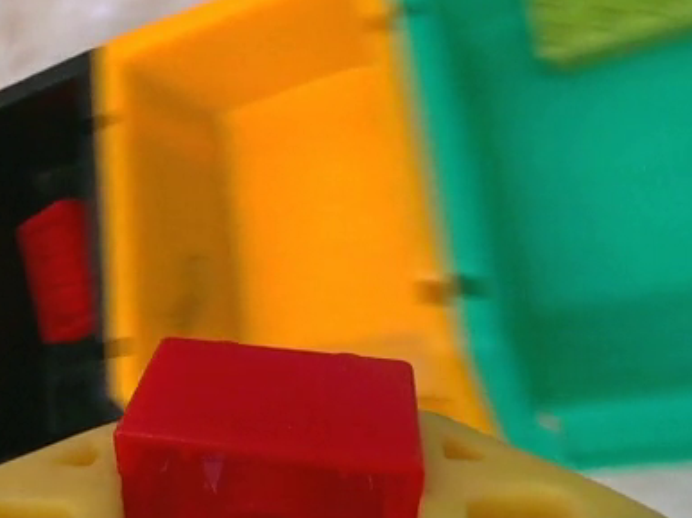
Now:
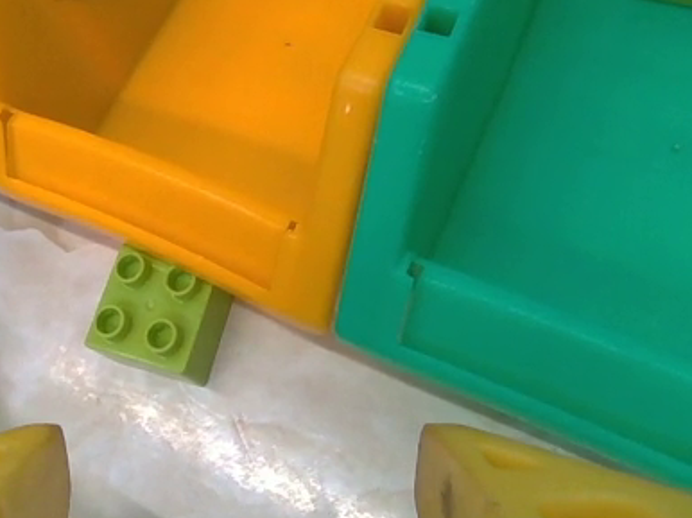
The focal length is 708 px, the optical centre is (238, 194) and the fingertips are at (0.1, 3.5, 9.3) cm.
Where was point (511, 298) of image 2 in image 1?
[623, 401]
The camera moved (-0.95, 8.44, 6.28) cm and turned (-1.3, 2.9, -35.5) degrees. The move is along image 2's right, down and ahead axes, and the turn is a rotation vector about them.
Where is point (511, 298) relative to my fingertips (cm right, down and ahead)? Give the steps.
Match in image 1: (623, 401)
Lens distortion: small
With the camera's turn undone = (623, 401) rotated by (1.3, -2.9, 35.5) degrees = (397, 549)
Disparity in y = 549 - 298 = 251 px
Pixels from centre = 549 - 194 = 355 px
Depth = (focal length * move down - pixels from centre * move ahead) / disparity = (708 * 8.44 - 355 * 6.28) / 251 = (5975.52 - 2229.4) / 251 = 3746.12 / 251 = 14.9 cm
Right of the camera = (x - centre x) * depth / focal length = (511 - 238) * 14.9 / 708 = 5.7 cm
Down from the camera = (y - centre y) * depth / focal length = (298 - 194) * 14.9 / 708 = 2.2 cm
Offset = (right, down, depth) - fingertips = (5.7, 2.2, 14.9) - (0.1, 3.5, 9.3) = (5.6, -1.3, 5.6) cm
If I closed now, would that point be between the fingertips? no
